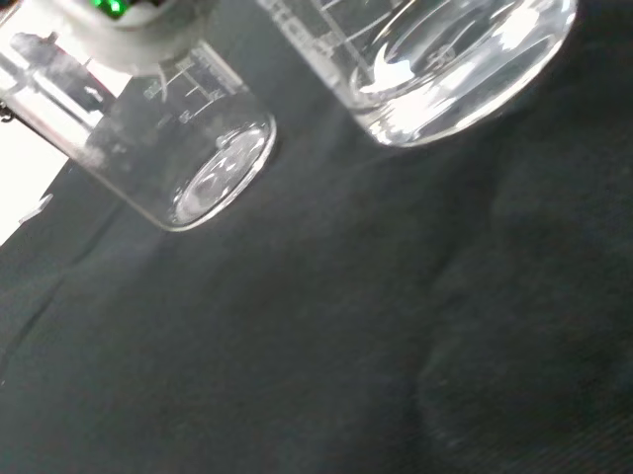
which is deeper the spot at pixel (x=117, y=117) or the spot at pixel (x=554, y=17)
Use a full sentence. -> Checking the spot at pixel (x=117, y=117) against the spot at pixel (x=554, y=17), the farther from the camera turns out to be the spot at pixel (x=117, y=117).
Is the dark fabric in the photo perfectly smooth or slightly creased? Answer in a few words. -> Slightly creased
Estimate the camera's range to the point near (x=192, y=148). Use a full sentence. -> The distance from the camera to the point near (x=192, y=148) is 22.3 cm.
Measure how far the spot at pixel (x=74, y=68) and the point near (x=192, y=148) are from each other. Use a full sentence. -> Taking depth into account, the spot at pixel (x=74, y=68) and the point near (x=192, y=148) are 4.7 cm apart.
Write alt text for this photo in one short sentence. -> Two clear glass beakers with white markings stand on a dark cloth, seen at a tilt.
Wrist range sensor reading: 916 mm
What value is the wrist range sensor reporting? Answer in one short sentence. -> The wrist range sensor is reporting 916 mm.
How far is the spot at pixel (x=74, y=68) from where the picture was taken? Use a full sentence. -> The z-distance from the camera to the spot at pixel (x=74, y=68) is 19.7 cm.
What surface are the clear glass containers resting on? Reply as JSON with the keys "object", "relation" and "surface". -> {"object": "clear glass containers", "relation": "on", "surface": "dark cloth"}
